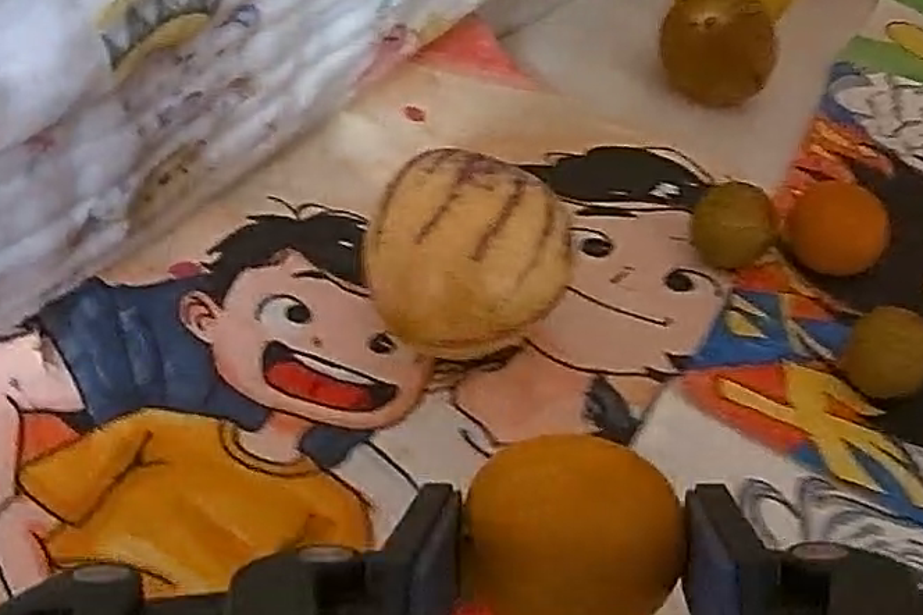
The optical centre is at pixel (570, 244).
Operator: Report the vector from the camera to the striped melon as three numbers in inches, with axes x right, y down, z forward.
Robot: (-1.0, 0.0, 9.4)
